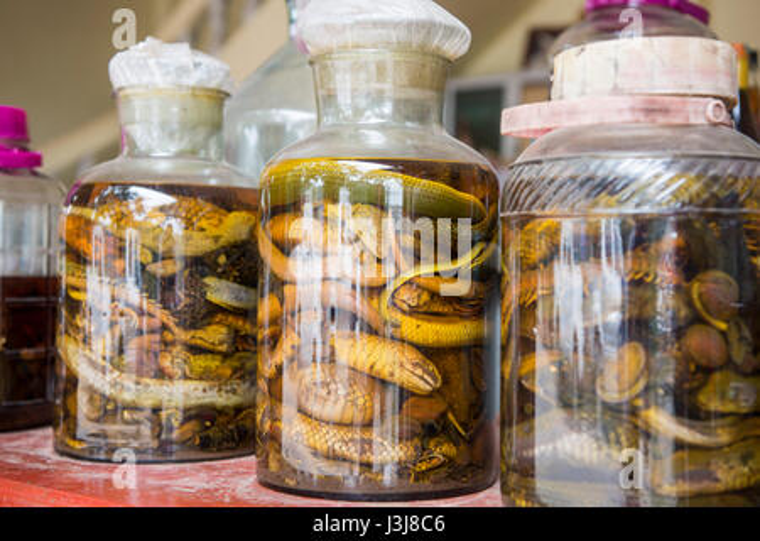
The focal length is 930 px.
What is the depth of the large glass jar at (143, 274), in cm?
68.5
